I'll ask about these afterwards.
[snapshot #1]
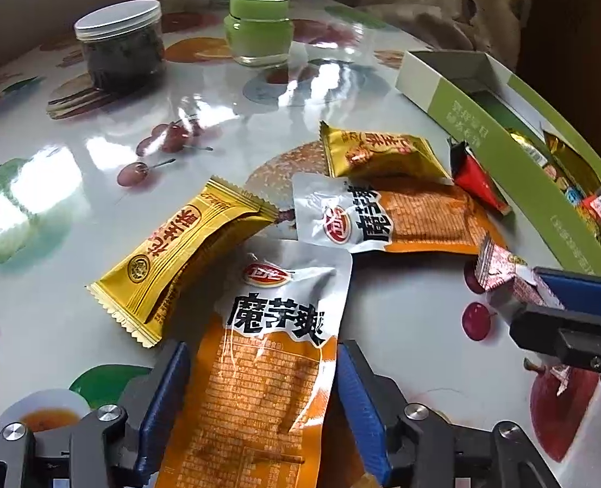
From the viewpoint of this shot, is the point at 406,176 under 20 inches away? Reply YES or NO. YES.
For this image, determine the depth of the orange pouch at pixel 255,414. About 4.1 inches.
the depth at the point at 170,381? About 3.5 inches.
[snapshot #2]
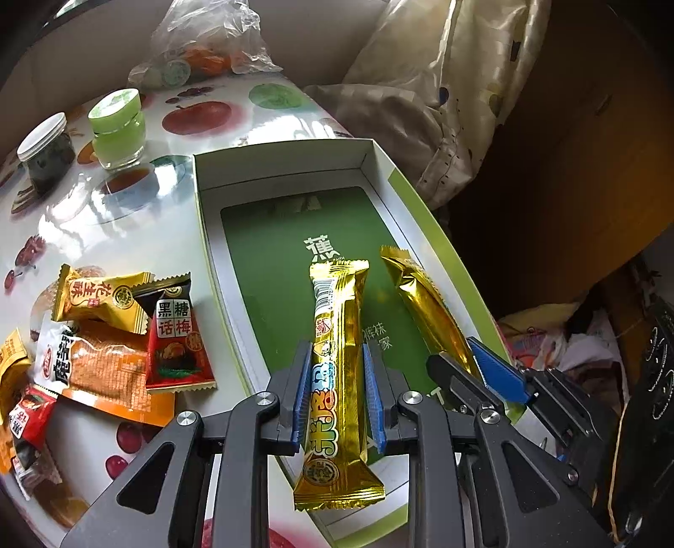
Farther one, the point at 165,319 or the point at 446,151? The point at 446,151.
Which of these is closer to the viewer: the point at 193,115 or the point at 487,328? The point at 487,328.
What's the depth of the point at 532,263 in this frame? About 25.7 inches.
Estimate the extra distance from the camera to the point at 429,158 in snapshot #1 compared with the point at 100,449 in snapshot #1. About 5.2 inches.
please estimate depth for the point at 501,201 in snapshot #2 About 26.4 inches.
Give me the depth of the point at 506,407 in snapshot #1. About 4.9 inches.
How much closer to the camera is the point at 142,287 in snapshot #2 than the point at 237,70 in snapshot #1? 5.2 inches.
